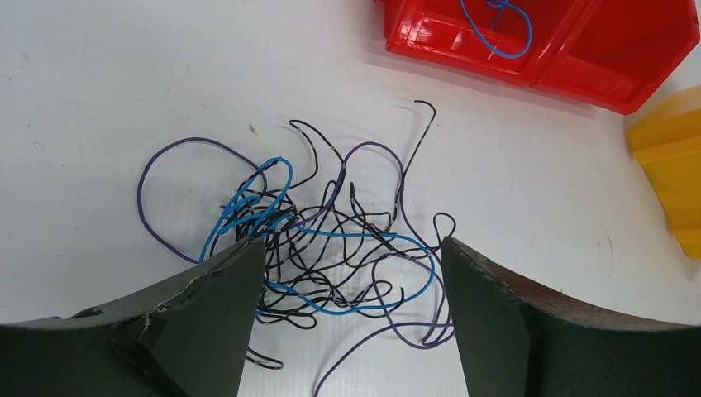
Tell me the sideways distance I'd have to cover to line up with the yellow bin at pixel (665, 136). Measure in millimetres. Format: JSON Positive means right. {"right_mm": 280}
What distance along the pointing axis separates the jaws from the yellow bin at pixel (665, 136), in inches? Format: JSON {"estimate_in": 6.7}
